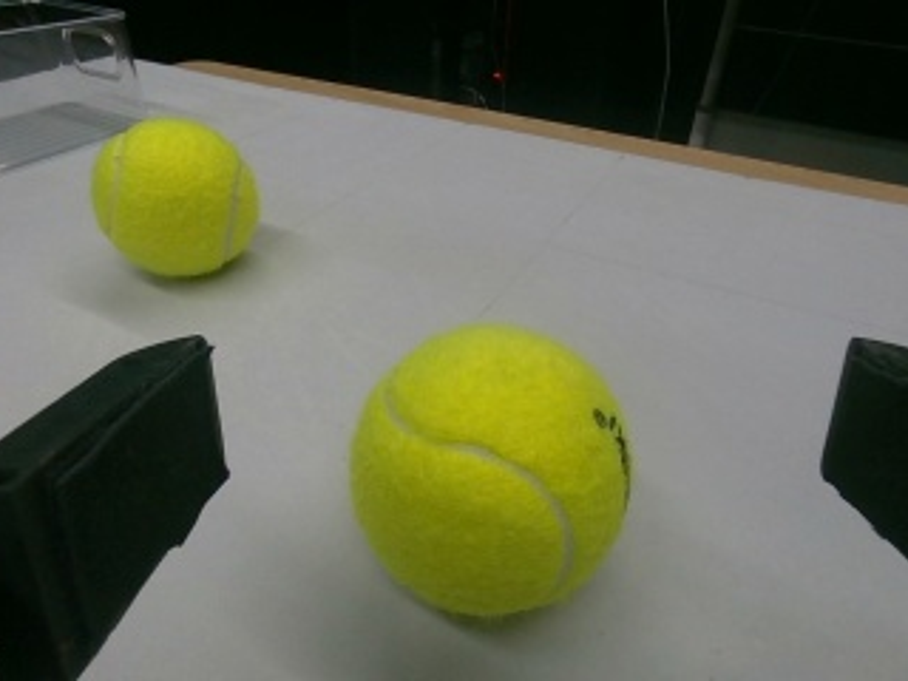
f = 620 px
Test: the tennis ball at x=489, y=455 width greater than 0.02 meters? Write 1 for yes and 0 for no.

1

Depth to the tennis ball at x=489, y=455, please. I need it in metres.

0.117

